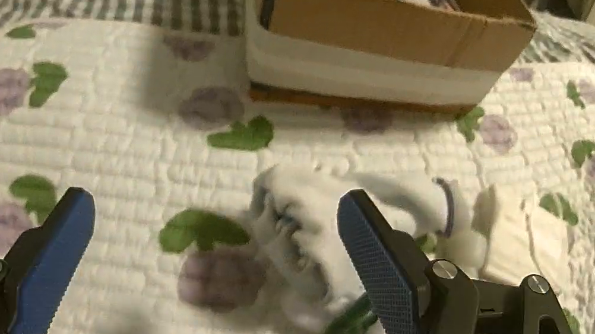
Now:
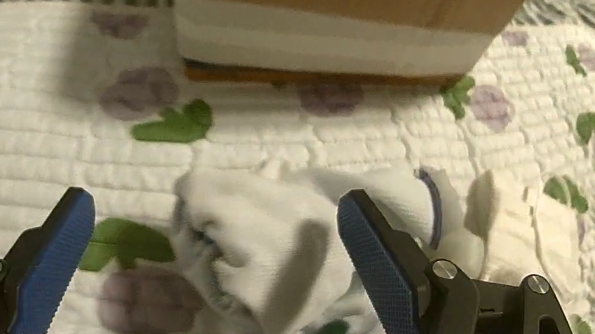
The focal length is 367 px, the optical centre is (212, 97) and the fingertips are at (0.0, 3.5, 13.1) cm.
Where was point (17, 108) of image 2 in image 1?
[104, 113]
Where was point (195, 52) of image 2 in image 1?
[263, 76]
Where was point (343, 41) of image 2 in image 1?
[380, 74]
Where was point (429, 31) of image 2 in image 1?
[448, 69]
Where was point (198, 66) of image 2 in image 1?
[262, 88]
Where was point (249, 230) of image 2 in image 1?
[321, 209]
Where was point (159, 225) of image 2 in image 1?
[233, 215]
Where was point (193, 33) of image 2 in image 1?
[264, 61]
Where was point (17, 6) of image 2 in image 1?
[92, 23]
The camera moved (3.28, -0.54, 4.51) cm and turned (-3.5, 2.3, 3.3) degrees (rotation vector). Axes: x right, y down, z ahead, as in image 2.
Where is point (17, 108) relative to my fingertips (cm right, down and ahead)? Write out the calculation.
Same point in image 1: (104, 113)
Lens distortion: too large to triangulate
Depth ~ 20.1 cm
Right of the camera ~ -11.9 cm
Down from the camera ~ 0.7 cm
From the fingertips = (right, down, depth) - fingertips = (-11.9, 0.7, 20.1) - (0.0, 3.5, 13.1) = (-11.9, -2.8, 7.0) cm
Between the fingers? no
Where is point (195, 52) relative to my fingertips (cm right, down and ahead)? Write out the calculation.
Same point in image 1: (263, 76)
Lens distortion: small
With the camera's turn undone = (263, 76) rotated by (3.5, -2.3, -3.3) degrees = (246, 51)
Shift in x = 246 - 195 = 51 px
Pixels from centre = 246 - 212 = 34 px
Depth = (focal length * move right - pixels from centre * move ahead) / shift = (367 * 3.28 - 34 * 4.51) / 51 = (1203.76 - 153.34) / 51 = 1050.42 / 51 = 20.6 cm
Right of the camera = (x - centre x) * depth / focal length = (195 - 212) * 20.6 / 367 = -1.0 cm
Down from the camera = (y - centre y) * depth / focal length = (52 - 97) * 20.6 / 367 = -2.5 cm
From the fingertips = (right, down, depth) - fingertips = (-1.0, -2.5, 20.6) - (0.0, 3.5, 13.1) = (-1.0, -6.0, 7.5) cm
Between the fingers? no
